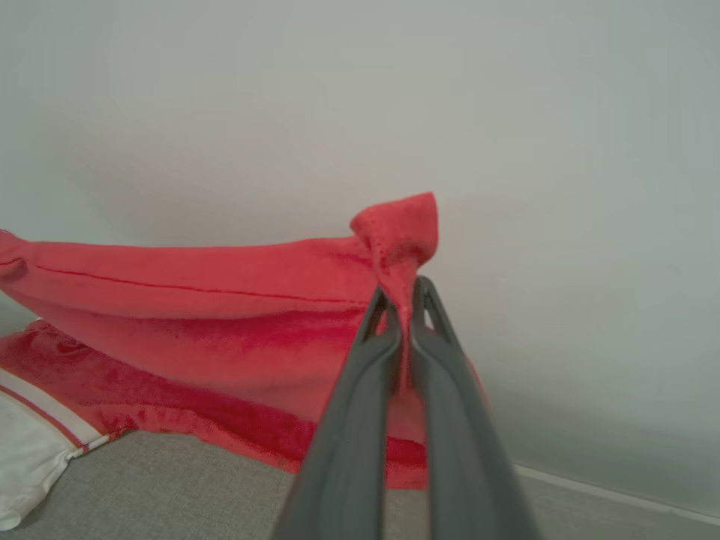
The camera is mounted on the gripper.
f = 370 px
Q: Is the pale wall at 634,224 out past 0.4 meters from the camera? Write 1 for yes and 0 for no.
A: 0
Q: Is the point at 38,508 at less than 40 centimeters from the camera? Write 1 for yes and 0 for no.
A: 1
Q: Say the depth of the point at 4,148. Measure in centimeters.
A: 36.9 centimeters
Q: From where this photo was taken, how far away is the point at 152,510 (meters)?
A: 0.229 meters
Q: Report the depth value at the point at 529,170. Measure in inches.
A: 8.8 inches
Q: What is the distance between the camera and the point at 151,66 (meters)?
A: 0.264 meters
